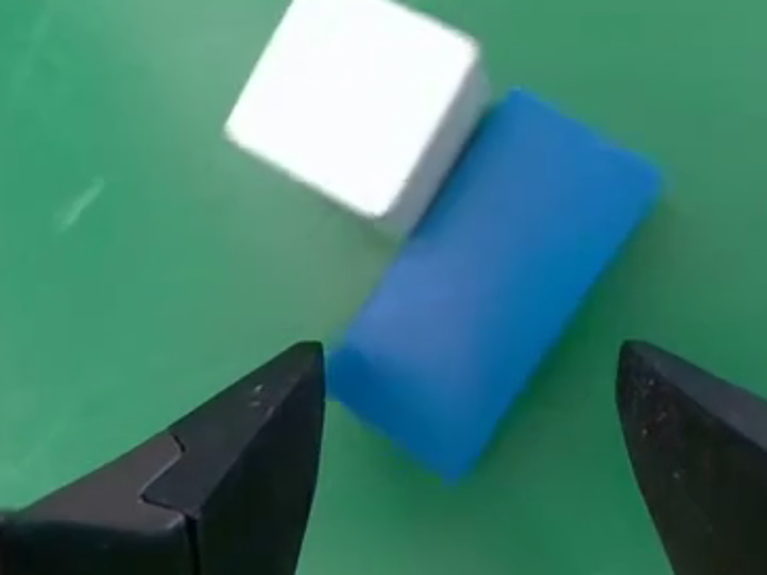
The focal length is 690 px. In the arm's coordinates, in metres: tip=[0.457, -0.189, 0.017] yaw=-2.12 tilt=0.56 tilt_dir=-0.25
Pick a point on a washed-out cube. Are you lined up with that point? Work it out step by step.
Washed-out cube: at (358, 94)
Going straight down, the gripper lands at: (477, 383)
Error right in the picture ≈ -0.015 m
Error up in the picture ≈ 0.041 m
Picture right, in the arm's axes = (cos(yaw), sin(yaw)) = (cos(-2.12), sin(-2.12)) = (-0.522, -0.853)
Picture up, in the arm's axes = (-sin(yaw), cos(yaw)) = (0.853, -0.522)
Move = error right × picture right + error up × picture up = -0.015 × (-0.522, -0.853) + 0.041 × (0.853, -0.522) = (0.043, -0.009) m
Target = tip + move = (0.457, -0.189) + (0.043, -0.009) = (0.500, -0.198) m
Length of the move = √(0.043² + (-0.009)²) = 0.044 m
Lined up (within 0.02 m)? 0.044 ≥ 0.02, so no
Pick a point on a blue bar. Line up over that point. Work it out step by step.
Blue bar: at (495, 280)
Going straight down, the gripper lands at: (477, 383)
Error right in the picture ≈ 0.003 m
Error up in the picture ≈ 0.016 m
Picture right, in the arm's axes = (cos(yaw), sin(yaw)) = (cos(-2.12), sin(-2.12)) = (-0.522, -0.853)
Picture up, in the arm's axes = (-sin(yaw), cos(yaw)) = (0.853, -0.522)
Move = error right × picture right + error up × picture up = 0.003 × (-0.522, -0.853) + 0.016 × (0.853, -0.522) = (0.012, -0.011) m
Target = tip + move = (0.457, -0.189) + (0.012, -0.011) = (0.469, -0.200) m
Length of the move = √(0.012² + (-0.011)²) = 0.016 m
Lined up already (within 0.02 m)? 0.016 < 0.02, so yes
